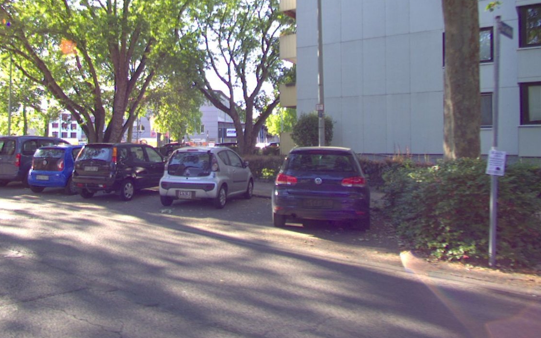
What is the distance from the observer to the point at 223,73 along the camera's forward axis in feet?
158

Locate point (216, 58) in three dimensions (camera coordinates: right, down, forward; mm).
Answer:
(-4750, -9436, 41782)

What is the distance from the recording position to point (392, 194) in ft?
37.6

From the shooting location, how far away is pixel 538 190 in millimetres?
7160

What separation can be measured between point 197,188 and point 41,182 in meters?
5.52

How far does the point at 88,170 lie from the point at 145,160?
1.78 meters

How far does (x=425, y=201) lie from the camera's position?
7615mm

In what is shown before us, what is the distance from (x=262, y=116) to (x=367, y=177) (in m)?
36.9

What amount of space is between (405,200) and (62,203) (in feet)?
26.5

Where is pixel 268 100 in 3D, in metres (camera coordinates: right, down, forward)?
(-0.27, -6.46, 46.69)

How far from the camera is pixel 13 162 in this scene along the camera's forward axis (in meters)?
14.8

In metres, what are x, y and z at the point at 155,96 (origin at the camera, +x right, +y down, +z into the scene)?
(-13.11, -8.07, 53.21)

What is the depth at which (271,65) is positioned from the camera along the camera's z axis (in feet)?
166

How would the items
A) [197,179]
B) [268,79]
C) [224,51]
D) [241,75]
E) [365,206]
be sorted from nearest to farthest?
[365,206]
[197,179]
[224,51]
[241,75]
[268,79]

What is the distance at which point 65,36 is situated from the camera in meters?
28.7

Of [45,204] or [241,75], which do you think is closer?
[45,204]

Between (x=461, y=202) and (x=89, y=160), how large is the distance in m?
9.12

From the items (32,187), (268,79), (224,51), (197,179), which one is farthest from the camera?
(268,79)

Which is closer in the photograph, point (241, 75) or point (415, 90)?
point (415, 90)

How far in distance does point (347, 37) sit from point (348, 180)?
1779 centimetres

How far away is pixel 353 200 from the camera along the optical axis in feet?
27.4

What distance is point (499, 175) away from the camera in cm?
708
